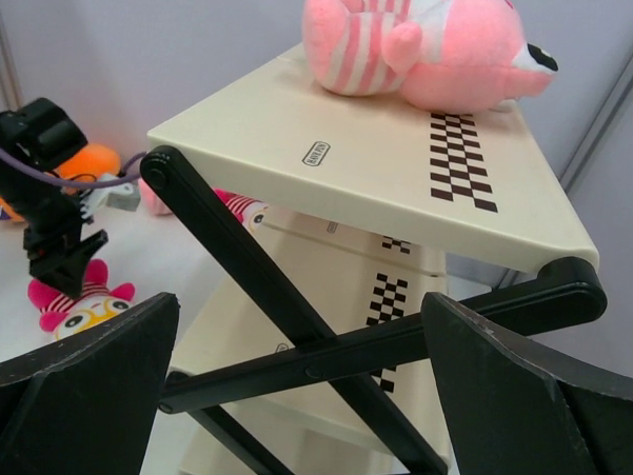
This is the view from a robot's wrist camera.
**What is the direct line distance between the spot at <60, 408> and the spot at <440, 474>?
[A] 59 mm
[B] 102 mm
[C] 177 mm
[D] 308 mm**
D

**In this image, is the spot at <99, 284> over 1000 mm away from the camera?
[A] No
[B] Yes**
A

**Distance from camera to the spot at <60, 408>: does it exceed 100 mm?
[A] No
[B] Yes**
A

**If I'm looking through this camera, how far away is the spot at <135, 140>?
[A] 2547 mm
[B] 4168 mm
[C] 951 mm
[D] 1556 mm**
C

